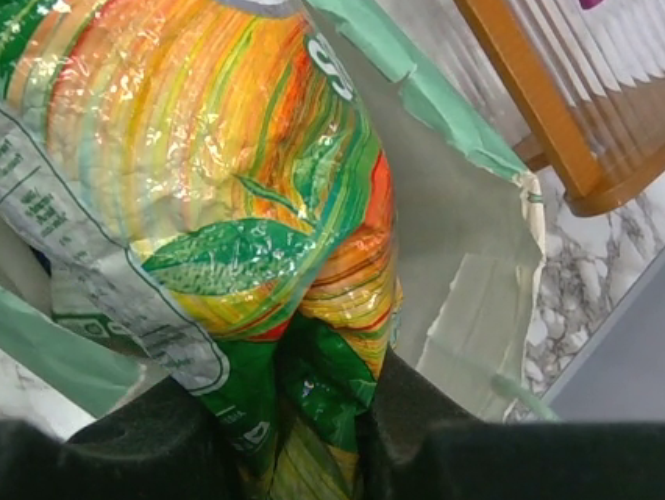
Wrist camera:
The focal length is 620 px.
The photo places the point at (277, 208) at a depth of 7.6 cm.
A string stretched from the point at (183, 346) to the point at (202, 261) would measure 1.3 cm.
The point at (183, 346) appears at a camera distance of 7.9 cm.
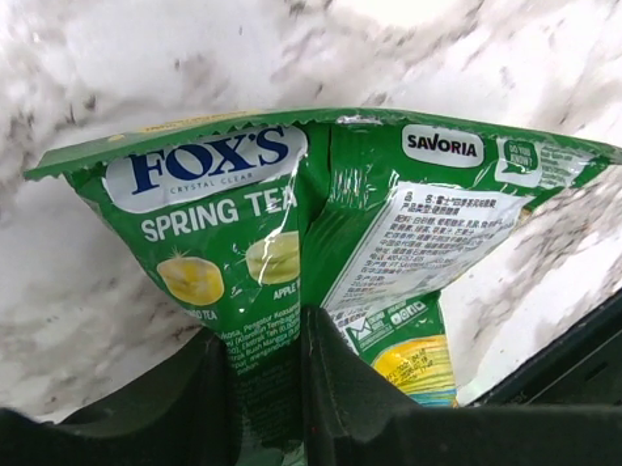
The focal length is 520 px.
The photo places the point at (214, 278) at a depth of 10.7 cm.
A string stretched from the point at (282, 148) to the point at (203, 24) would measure 7.3 cm.
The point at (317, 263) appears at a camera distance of 13.0 cm.
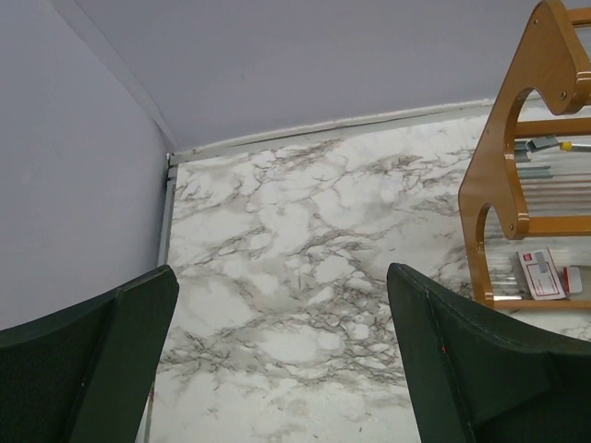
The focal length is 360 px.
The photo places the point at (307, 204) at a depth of 59.7 cm.
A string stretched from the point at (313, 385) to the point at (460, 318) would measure 42.3 cm.
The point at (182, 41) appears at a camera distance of 53.0 cm.
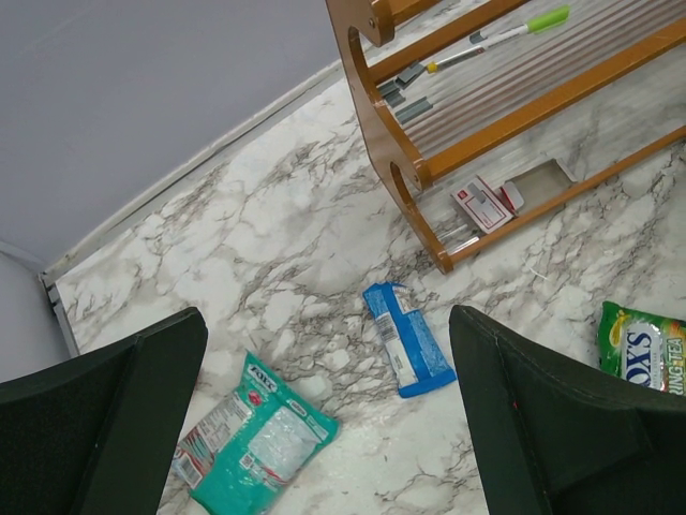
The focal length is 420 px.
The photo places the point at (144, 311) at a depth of 56.7 cm.
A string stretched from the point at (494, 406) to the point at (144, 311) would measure 55.7 cm.
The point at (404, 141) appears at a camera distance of 36.6 cm.
